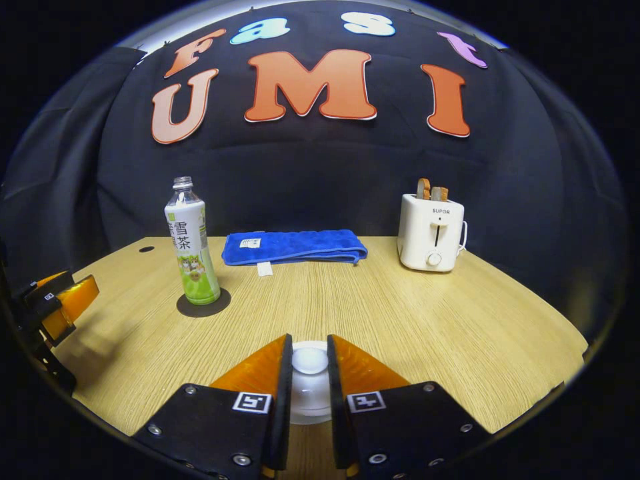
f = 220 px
Need depth of point (303, 241) from the camera. I need it in metres.
0.555 m

which one is more distant point (447, 350) or point (333, 153)
point (333, 153)

Estimate how far point (146, 367) lies from point (293, 173) in the physical scene. I need it in metres.
0.596 m

